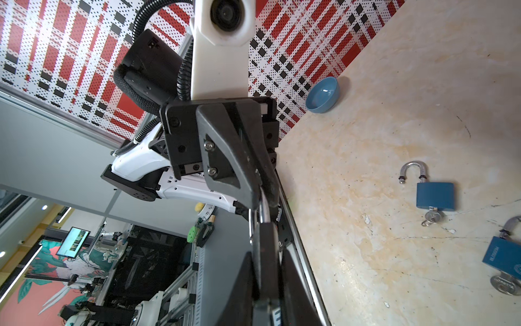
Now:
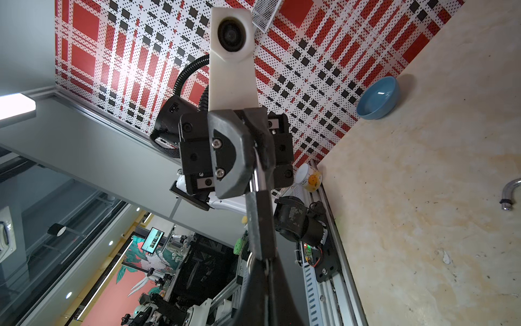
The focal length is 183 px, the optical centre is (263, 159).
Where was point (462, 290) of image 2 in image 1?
[375, 240]
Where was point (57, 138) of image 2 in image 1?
out of view
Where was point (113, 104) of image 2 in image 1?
[13, 71]
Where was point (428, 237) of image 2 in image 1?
[356, 206]
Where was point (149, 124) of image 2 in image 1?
[74, 101]
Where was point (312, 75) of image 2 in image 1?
[268, 66]
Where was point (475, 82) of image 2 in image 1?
[389, 90]
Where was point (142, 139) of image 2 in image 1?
[61, 119]
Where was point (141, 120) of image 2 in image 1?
[61, 96]
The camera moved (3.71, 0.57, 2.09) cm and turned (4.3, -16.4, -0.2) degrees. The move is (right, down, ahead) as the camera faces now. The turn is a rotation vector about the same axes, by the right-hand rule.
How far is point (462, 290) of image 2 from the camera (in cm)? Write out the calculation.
In image 1: (375, 240)
Lens distortion: small, but non-square pixels can throw off triangulation
Estimated depth: about 23.1 cm
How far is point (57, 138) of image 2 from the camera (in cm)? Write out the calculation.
In image 1: out of view, so can't triangulate
Estimated depth: about 74.9 cm
